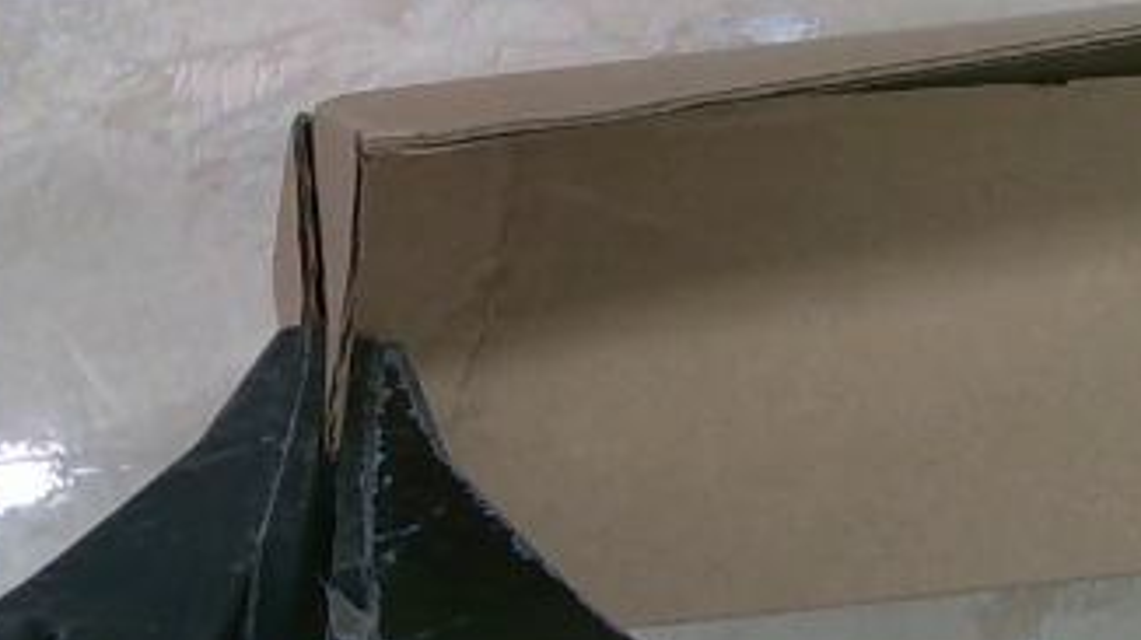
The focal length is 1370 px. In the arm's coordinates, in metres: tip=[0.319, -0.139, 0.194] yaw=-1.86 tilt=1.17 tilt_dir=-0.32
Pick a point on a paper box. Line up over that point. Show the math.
Paper box: pixel (1083, 295)
Spot straight below the gripper: (328, 491)
Error right in the image ≈ 0.093 m
Error up in the image ≈ 0.011 m
Image right, in the arm's axes = (cos(yaw), sin(yaw)) = (cos(-1.86), sin(-1.86)) = (-0.285, -0.958)
Image up, in the arm's axes = (-sin(yaw), cos(yaw)) = (0.958, -0.285)
Move = error right × image right + error up × image up = 0.093 × (-0.285, -0.958) + 0.011 × (0.958, -0.285) = (-0.016, -0.092) m
Target = tip + move = (0.319, -0.139) + (-0.016, -0.092) = (0.303, -0.231) m
Length of the move = √((-0.016)² + (-0.092)²) = 0.093 m
Lined up before the move (within 0.02 m)? 0.093 ≥ 0.02, so no
